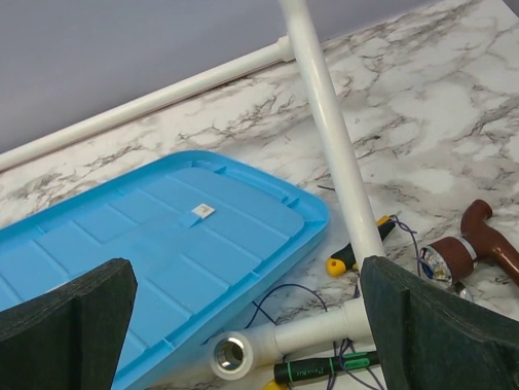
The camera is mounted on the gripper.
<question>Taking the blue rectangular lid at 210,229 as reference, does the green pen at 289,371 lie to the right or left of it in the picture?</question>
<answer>right</answer>
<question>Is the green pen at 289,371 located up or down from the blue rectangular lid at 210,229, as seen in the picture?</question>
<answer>down</answer>
